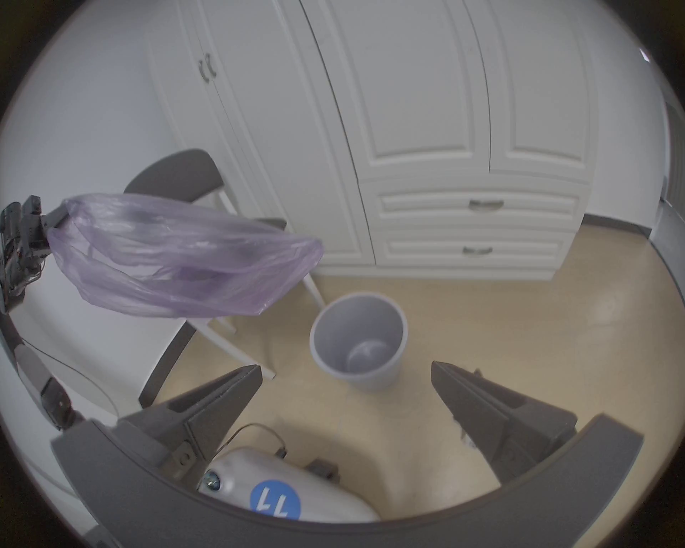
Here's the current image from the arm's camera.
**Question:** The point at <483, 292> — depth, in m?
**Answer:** 0.624

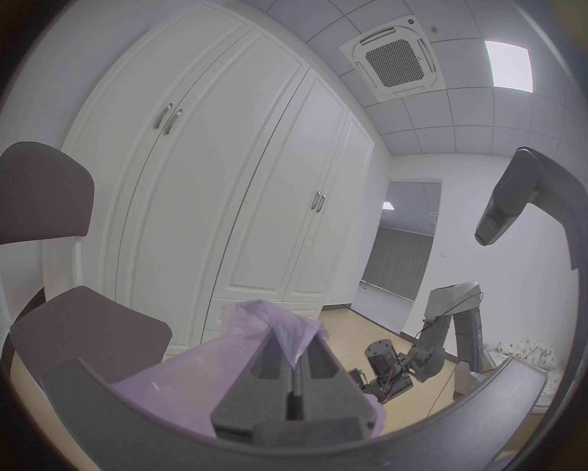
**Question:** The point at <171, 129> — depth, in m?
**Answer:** 0.411

